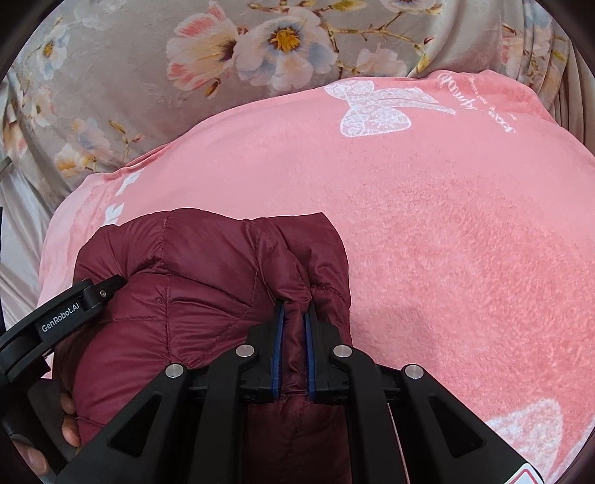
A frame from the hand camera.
### Would you say the jacket at <204, 268> or point <292, 58> is farther from the camera? Answer in a sentence. Answer "can't see it" if you can't see it.
Of the pair the jacket at <204, 268> and point <292, 58>, the one farther out is point <292, 58>.

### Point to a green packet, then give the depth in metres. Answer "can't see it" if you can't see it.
can't see it

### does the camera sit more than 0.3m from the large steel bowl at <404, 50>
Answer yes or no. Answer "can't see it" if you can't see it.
can't see it

### Guess how far the pink blanket at <446, 223> is from the lens. In metres, please. Tell me briefly. Answer "can't see it" if you can't see it.
The pink blanket at <446, 223> sits 0.157m from the camera.

